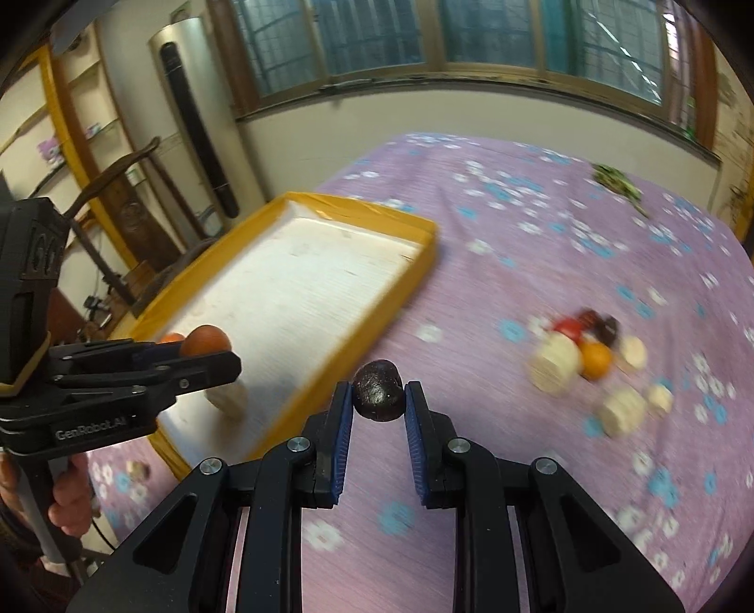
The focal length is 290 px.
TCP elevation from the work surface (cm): 7.4
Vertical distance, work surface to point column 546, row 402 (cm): 0.0
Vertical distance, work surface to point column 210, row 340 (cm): 9.3
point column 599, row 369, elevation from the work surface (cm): 2.2
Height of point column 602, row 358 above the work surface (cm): 2.7
